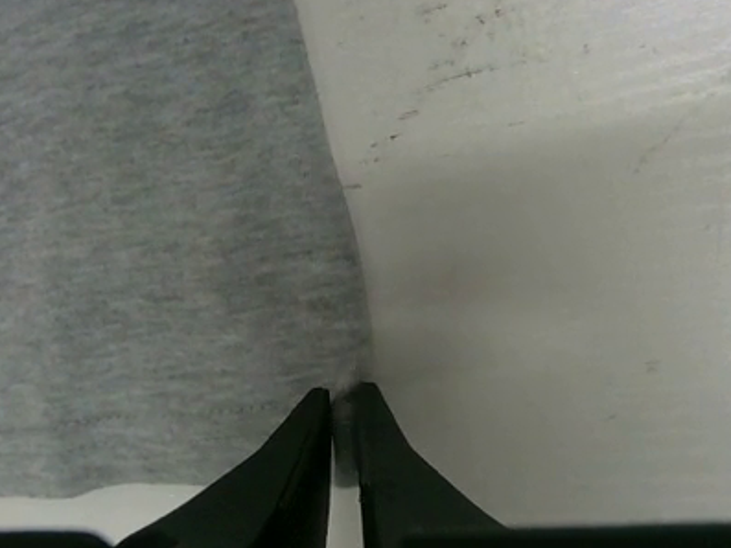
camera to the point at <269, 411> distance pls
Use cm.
roughly 16.0cm

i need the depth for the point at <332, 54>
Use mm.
roughly 135mm

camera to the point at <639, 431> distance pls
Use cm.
roughly 13.5cm

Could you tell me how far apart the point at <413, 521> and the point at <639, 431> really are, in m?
roughly 0.072m

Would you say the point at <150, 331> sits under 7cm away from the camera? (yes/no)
no

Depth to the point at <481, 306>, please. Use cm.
roughly 13.9cm

